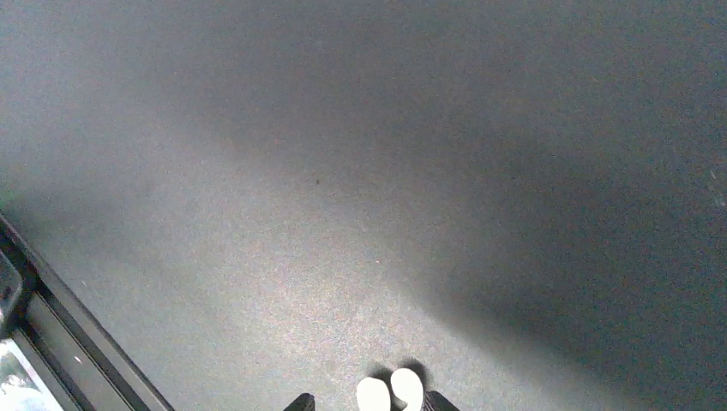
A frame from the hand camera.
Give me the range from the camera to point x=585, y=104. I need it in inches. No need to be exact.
Approximately 6 inches.

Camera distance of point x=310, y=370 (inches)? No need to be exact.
Maybe 7 inches.

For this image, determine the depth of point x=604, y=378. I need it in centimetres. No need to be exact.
The camera is 14 centimetres from point x=604, y=378.

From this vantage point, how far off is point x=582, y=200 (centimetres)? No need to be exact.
Somewhere near 15 centimetres.

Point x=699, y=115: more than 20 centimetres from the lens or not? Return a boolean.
False

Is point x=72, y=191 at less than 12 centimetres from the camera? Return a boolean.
False

